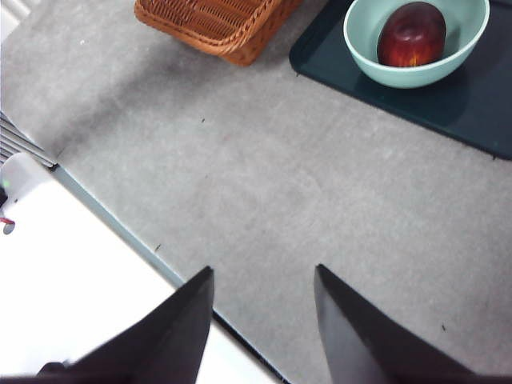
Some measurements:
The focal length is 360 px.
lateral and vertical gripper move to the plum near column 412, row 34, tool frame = 12.8 cm to the right; 8.5 cm up
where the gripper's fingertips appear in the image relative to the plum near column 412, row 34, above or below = below
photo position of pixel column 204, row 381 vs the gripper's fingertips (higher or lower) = lower
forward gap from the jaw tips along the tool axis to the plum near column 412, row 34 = 23.5 cm
